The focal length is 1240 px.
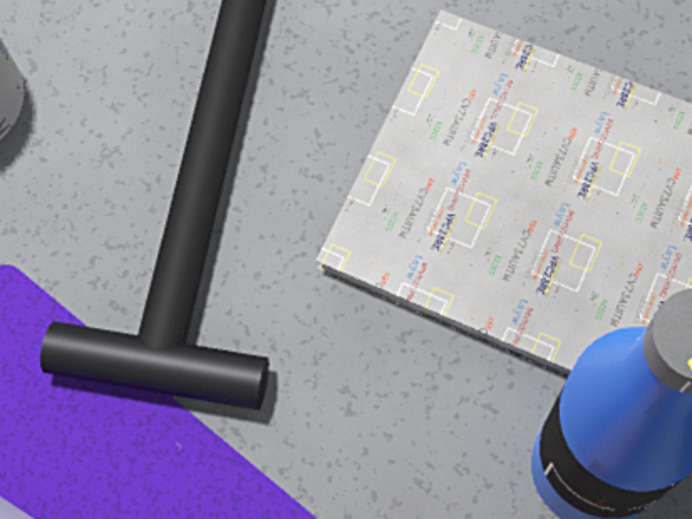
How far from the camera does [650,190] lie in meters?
0.639

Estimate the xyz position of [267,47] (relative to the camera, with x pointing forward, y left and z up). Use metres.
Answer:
(0.692, 0.044, 0.119)

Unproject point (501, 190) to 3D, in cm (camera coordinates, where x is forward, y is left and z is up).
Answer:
(64.2, -8.1, 3.6)

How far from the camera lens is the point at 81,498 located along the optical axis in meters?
0.611

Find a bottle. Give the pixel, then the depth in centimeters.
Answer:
(640, 411), 43.7 centimeters

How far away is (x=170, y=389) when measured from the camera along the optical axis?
0.607m

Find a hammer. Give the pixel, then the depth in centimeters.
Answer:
[196, 196], 63.4 centimeters

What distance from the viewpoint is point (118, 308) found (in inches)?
25.33

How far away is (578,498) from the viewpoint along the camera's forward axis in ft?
1.771

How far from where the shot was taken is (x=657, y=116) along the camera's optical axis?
2.141 feet

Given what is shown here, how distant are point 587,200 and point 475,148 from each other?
64mm

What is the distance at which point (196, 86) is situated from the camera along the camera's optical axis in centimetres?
68.5

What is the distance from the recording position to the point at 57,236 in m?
0.658

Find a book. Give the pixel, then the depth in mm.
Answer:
[587, 213], 636 mm
